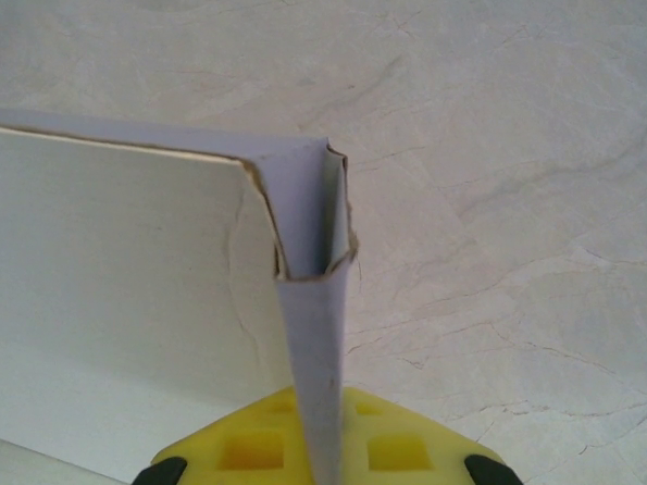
Going by depth from the camera, is pixel (312,83) the nearer one relative to pixel (243,454)? True or false? Answer: false
Depth to pixel (436,133), please. Report lengths in millimetres. Answer in a sentence. Answer: Seen from the camera, pixel (436,133) lies at a depth of 329 millimeters.
Depth reading at pixel (557,21)? Report lengths in millimetres. Answer in a sentence. Answer: In this image, the depth of pixel (557,21) is roughly 337 millimeters.
Give an estimate of the distance between pixel (557,21) and pixel (312,83). Report lengths in millimetres. Answer in a sentence. Answer: The distance separating pixel (557,21) and pixel (312,83) is roughly 199 millimeters.
I need to know: is pixel (527,405) over 800 millimeters from the camera? True or false? Answer: false
Camera distance of pixel (349,277)? Report lengths in millimetres. Answer in a sentence. Answer: Along the camera's viewing axis, pixel (349,277) is 323 millimeters out.
Let me know the depth of pixel (236,98). Report lengths in millimetres. Answer in a sentence. Answer: From the lens, pixel (236,98) is about 316 millimeters away.
